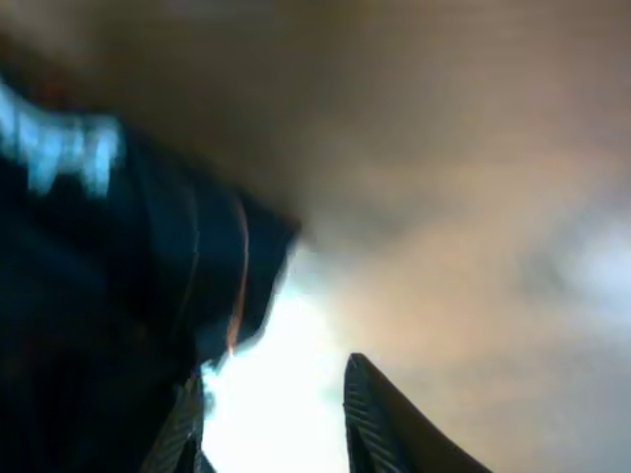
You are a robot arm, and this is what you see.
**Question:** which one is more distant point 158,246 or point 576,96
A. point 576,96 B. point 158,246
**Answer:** A

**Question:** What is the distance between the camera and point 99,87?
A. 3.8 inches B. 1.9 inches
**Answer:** A

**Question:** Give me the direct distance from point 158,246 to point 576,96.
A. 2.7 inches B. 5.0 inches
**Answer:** B

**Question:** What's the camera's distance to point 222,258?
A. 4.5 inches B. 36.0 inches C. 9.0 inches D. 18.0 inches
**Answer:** A

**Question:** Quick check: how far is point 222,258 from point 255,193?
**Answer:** 0.8 inches

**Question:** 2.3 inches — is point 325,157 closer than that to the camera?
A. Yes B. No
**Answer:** B

